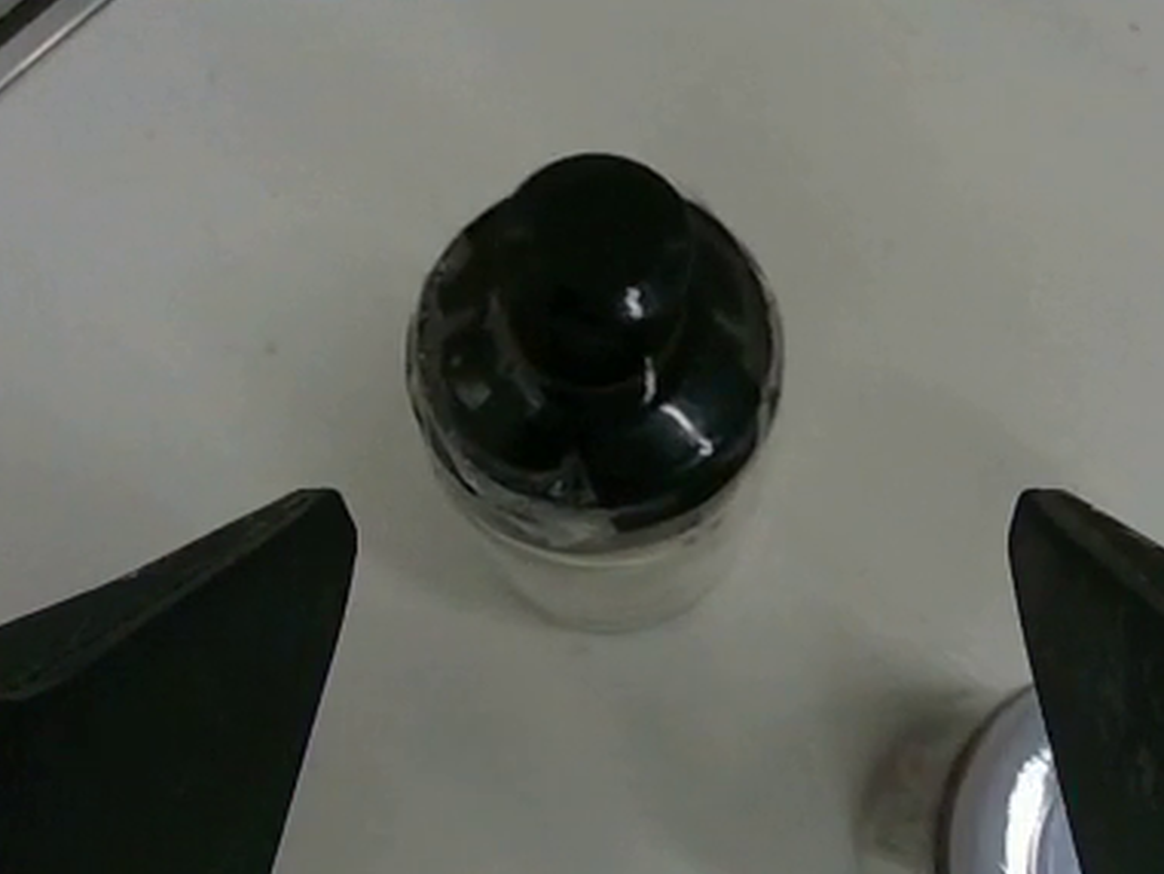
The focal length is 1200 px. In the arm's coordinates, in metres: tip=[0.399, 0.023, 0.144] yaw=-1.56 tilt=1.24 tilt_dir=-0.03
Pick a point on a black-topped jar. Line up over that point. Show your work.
Black-topped jar: at (597, 337)
Where the gripper would land: (632, 657)
Gap right in the image ≈ -0.011 m
Gap up in the image ≈ 0.024 m
Image right, in the arm's axes = (cos(yaw), sin(yaw)) = (cos(-1.56), sin(-1.56)) = (0.011, -1.000)
Image up, in the arm's axes = (-sin(yaw), cos(yaw)) = (1.000, 0.011)
Move = gap right · image right + gap up · image up = -0.011 · (0.011, -1.000) + 0.024 · (1.000, 0.011) = (0.024, 0.011) m
New position = tip + move = (0.399, 0.023) + (0.024, 0.011) = (0.423, 0.034) m
Length of the move = √(0.024² + 0.011²) = 0.026 m
Already lined up (within 0.02 m)? 0.026 ≥ 0.02, so no
